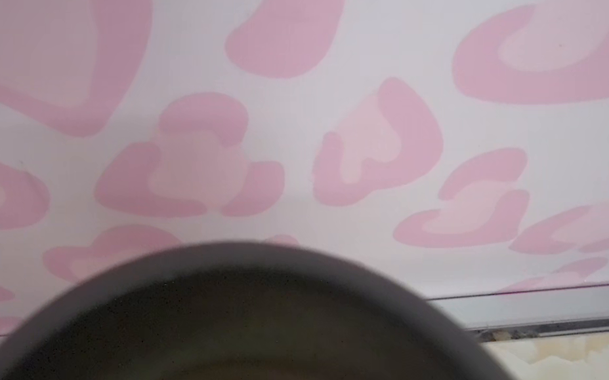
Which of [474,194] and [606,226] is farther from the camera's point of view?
[606,226]

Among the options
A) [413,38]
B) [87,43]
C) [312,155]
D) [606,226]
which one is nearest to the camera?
[87,43]

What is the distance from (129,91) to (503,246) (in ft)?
0.712

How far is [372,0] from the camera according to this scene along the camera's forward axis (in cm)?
13.7

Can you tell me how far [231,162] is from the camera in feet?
0.573

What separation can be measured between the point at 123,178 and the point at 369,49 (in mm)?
100

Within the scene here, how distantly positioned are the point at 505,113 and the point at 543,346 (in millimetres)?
165

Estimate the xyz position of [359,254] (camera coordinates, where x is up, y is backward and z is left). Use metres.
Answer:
(-0.034, -0.247, -0.029)

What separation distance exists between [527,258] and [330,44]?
20.3 cm

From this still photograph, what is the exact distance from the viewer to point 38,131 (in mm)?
145

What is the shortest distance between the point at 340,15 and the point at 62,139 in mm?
101

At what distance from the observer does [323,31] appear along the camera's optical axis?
0.141m

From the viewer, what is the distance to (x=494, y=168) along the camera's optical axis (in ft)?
0.682

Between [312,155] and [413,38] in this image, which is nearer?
[413,38]

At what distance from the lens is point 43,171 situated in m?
0.159

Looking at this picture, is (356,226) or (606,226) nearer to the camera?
(356,226)

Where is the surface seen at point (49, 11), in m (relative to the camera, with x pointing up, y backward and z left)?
(0.045, -0.118, 0.070)

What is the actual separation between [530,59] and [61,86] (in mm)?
153

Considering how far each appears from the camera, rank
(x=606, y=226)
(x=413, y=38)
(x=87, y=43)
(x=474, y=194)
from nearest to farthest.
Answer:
(x=87, y=43)
(x=413, y=38)
(x=474, y=194)
(x=606, y=226)

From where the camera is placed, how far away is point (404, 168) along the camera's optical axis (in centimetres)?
19.7

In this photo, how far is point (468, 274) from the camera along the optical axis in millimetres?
289

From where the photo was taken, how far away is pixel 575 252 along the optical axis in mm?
287

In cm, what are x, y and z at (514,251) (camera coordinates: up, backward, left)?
(-3.6, -27.4, -11.9)
